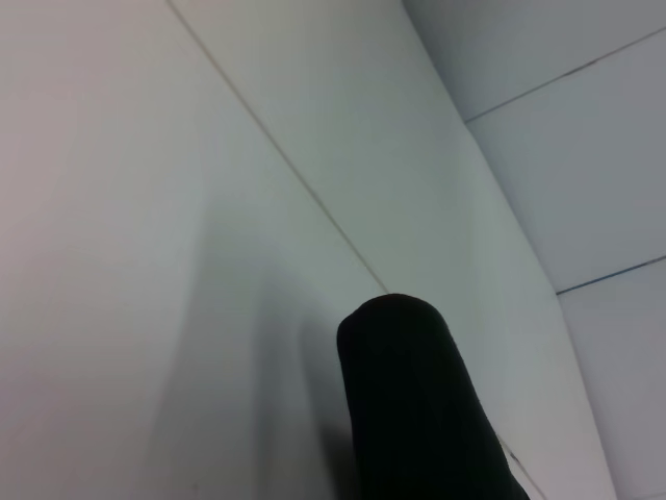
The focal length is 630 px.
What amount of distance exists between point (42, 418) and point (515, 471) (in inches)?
15.81

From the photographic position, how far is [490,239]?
73.5 cm

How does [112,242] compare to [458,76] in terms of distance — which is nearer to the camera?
[112,242]

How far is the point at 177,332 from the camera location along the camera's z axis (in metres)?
0.192

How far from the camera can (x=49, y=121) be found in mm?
179

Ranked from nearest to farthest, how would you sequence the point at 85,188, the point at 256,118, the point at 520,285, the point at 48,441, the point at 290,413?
the point at 48,441 < the point at 85,188 < the point at 290,413 < the point at 256,118 < the point at 520,285

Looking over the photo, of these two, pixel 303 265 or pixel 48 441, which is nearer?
pixel 48 441

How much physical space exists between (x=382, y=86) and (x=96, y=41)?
1.205ft

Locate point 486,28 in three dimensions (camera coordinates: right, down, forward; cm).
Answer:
(20.4, -28.6, 81.3)

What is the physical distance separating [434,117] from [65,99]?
22.67 inches

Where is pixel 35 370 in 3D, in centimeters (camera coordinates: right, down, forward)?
(-6.5, 2.6, 14.5)

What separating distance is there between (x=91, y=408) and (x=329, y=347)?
13.6 centimetres

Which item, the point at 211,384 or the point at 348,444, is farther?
the point at 348,444

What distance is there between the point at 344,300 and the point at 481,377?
21.0cm

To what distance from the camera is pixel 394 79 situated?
0.608 meters

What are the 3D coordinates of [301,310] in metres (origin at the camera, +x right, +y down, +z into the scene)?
(-0.010, 0.024, 0.267)

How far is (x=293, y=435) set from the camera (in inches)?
8.92

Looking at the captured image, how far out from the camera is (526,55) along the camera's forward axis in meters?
0.834

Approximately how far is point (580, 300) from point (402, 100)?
0.588 metres

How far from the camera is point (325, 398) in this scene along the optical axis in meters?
0.257

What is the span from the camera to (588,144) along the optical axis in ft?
2.987

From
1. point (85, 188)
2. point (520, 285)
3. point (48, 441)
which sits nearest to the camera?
point (48, 441)

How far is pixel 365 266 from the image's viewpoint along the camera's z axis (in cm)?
35.7
